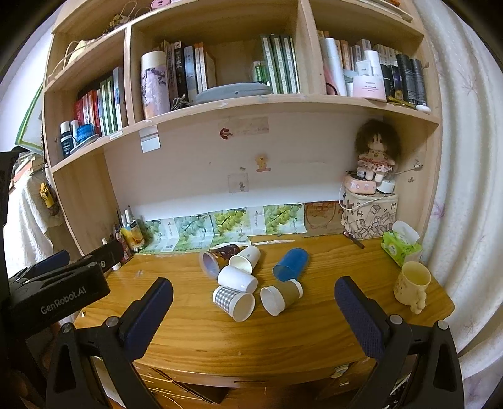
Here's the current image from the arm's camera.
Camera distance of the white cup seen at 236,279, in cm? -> 46.8
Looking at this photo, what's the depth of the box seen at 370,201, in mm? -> 558
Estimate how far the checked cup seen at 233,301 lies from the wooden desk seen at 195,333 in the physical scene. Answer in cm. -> 12.8
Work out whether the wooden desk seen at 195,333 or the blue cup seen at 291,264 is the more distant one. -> blue cup
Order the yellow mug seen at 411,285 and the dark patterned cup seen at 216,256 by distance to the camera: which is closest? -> yellow mug
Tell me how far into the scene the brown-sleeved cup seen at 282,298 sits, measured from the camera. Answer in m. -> 0.394
